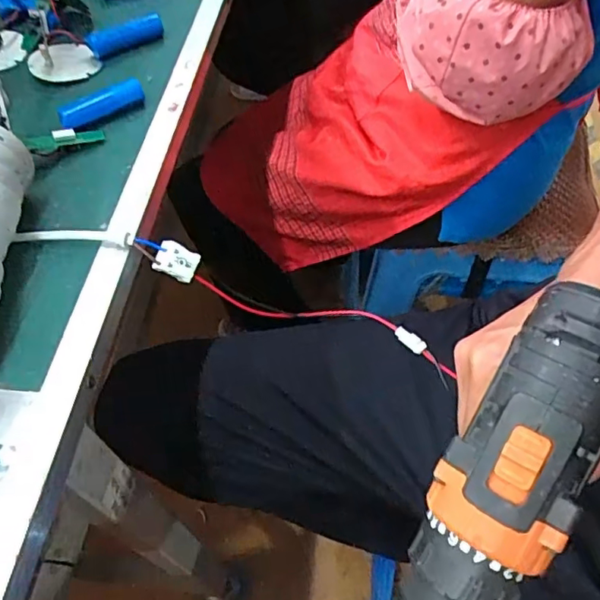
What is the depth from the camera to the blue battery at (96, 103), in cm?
43.1
